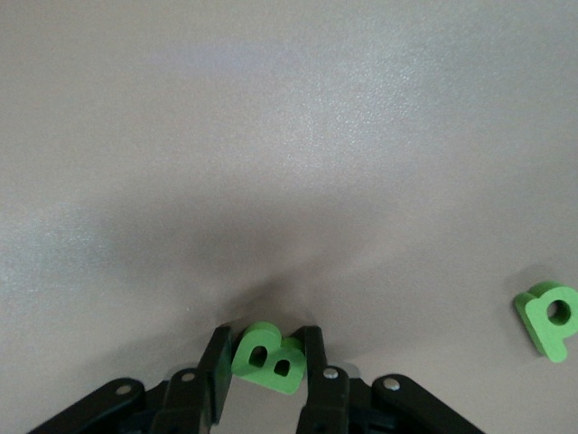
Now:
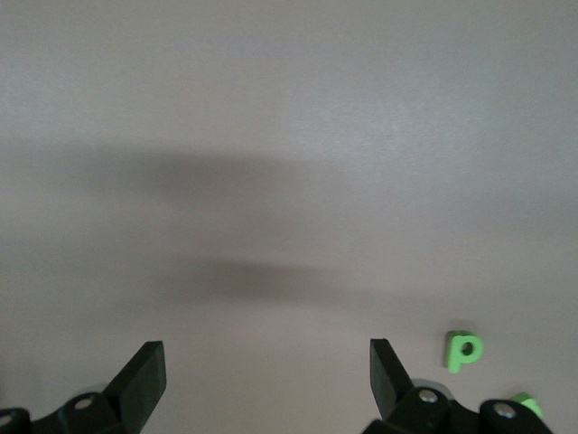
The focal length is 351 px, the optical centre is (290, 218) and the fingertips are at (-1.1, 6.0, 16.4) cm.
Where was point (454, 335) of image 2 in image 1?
[526, 302]
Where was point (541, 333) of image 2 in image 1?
out of view
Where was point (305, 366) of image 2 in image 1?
out of view
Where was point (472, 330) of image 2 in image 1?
[549, 277]
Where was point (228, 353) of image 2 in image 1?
out of view
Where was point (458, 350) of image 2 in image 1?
[544, 322]
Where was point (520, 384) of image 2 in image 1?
out of view
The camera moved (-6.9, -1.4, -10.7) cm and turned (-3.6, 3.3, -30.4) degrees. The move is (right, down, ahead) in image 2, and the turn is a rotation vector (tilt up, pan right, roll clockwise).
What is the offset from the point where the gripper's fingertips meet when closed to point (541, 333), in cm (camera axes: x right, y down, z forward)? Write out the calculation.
Same point in image 1: out of view, so can't triangulate
Estimated depth ≈ 27.3 cm
Right of the camera ≈ 19.8 cm
Down from the camera ≈ 9.0 cm
Offset = (right, down, depth) − fingertips = (19.8, 9.0, 27.3) − (-1.1, 6.0, 16.4) = (20.9, 3.0, 10.9) cm
Would closing now pinch that exact spot? no
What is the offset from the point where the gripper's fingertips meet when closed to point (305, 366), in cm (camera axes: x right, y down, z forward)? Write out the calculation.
Same point in image 1: out of view, so can't triangulate
Estimated depth ≈ 27.8 cm
Right of the camera = (x − centre x) × depth ÷ focal length = (305 − 290) × 27.8 ÷ 351 = 1.2 cm
Down from the camera = (y − centre y) × depth ÷ focal length = (366 − 218) × 27.8 ÷ 351 = 11.7 cm
Offset = (right, down, depth) − fingertips = (1.2, 11.7, 27.8) − (-1.1, 6.0, 16.4) = (2.3, 5.7, 11.4) cm
Would closing now pinch that exact spot? no
